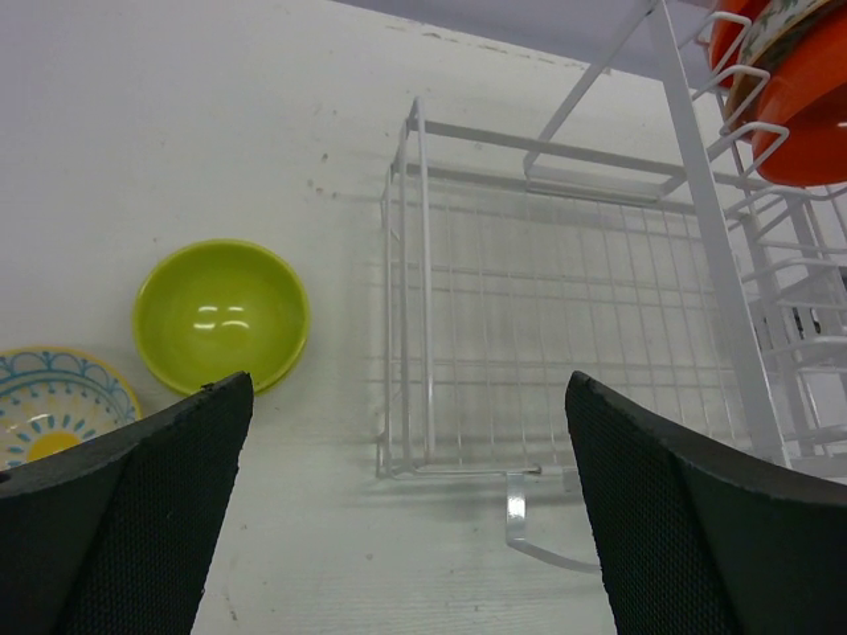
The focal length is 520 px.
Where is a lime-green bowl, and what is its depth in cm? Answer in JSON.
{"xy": [221, 307], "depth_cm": 37.8}
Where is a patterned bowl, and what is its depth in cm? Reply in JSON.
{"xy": [62, 397], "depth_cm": 34.2}
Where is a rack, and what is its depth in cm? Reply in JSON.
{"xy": [545, 258], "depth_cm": 51.7}
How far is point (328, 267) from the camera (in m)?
0.45
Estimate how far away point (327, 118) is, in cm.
49.8
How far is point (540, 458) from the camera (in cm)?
44.3
